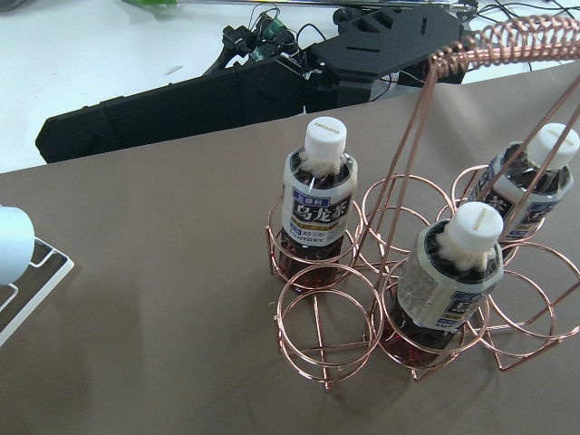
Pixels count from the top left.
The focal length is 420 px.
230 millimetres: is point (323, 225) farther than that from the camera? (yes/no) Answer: Yes
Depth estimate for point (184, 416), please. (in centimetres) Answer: It's 41 centimetres away.
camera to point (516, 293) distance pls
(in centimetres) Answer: Approximately 47 centimetres.
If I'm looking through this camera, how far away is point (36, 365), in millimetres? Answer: 434 millimetres, roughly.
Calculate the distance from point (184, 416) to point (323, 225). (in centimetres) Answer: About 23 centimetres.
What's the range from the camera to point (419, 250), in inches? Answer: About 12 inches.
